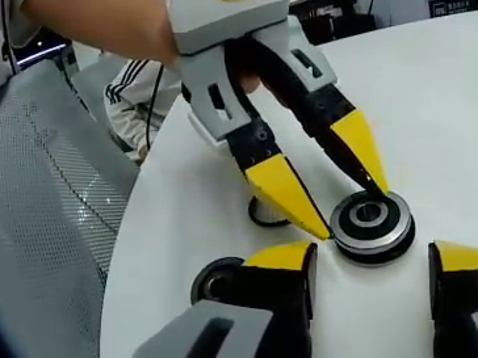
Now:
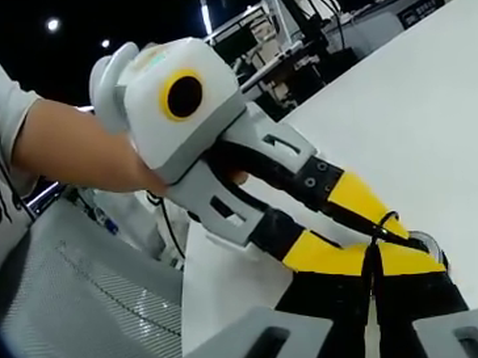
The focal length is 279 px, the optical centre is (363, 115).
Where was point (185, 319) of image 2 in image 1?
[127, 218]
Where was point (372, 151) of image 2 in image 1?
[367, 112]
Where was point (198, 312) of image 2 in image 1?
[144, 212]
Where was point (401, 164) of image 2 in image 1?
[392, 133]
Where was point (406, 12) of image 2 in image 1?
[438, 2]
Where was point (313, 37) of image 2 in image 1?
out of view
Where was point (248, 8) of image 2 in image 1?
out of view
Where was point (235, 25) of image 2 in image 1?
out of view
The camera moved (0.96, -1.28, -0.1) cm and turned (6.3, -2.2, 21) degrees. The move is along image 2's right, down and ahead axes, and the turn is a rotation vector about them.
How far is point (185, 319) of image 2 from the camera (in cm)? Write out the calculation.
Same point in image 1: (127, 218)
Lens distortion: too large to triangulate
Depth by eye ≈ 16.9 cm
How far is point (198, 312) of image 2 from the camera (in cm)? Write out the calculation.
Same point in image 1: (144, 212)
Lens distortion: too large to triangulate
Depth by eye ≈ 17.3 cm
